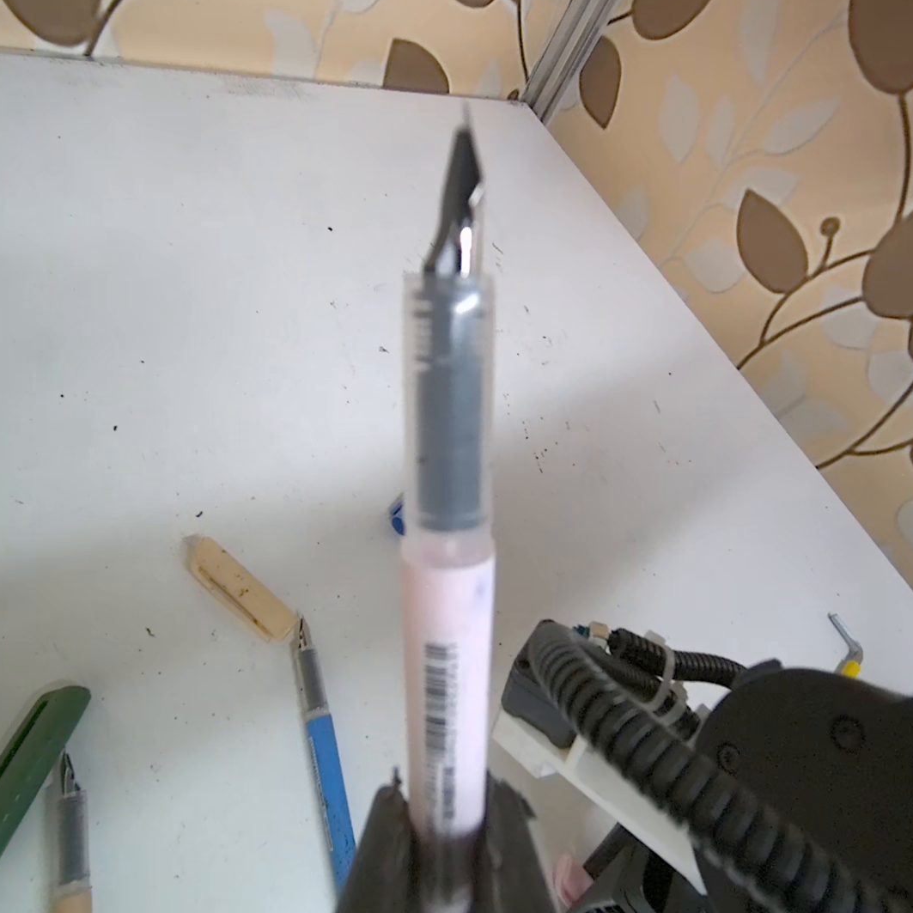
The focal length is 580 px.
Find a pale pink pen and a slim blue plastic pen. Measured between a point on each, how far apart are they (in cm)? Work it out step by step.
Pale pink pen: at (445, 298), depth ≈ 5.9 cm
Slim blue plastic pen: at (307, 674), depth ≈ 26.6 cm
Difference across the image ≈ 11.7 cm
Depth difference = 26.6 - 5.9 = 20.7 cm
Total distance = sqrt(difference across the image^2 + depth difference^2) = sqrt(11.7^2 + 20.7^2) = 23.8 cm
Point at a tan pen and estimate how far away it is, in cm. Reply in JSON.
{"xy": [73, 899], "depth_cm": 19.6}
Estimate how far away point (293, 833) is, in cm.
24.0
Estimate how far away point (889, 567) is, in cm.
56.4
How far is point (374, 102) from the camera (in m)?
0.544
